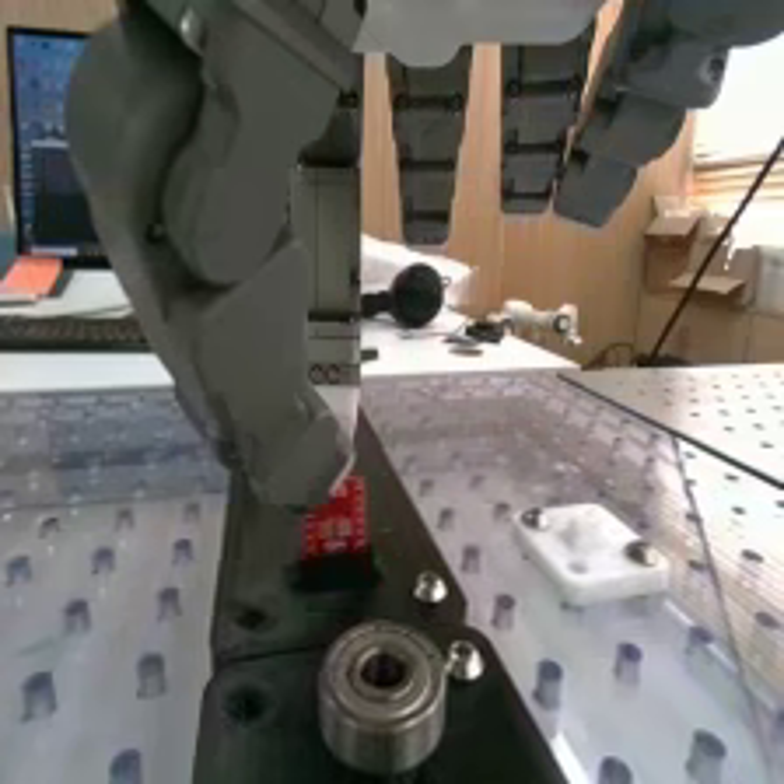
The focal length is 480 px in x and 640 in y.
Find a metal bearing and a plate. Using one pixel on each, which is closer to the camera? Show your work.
Metal bearing: pixel (383, 698), depth ≈ 8.4 cm
Plate: pixel (281, 656), depth ≈ 11.6 cm
Comparison: 8.4 < 11.6
Closer to the camera: metal bearing
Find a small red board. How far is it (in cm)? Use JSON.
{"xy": [337, 519], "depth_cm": 14.6}
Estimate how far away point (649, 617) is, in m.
0.145
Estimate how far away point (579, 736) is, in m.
0.110
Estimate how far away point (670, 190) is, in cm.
312.1
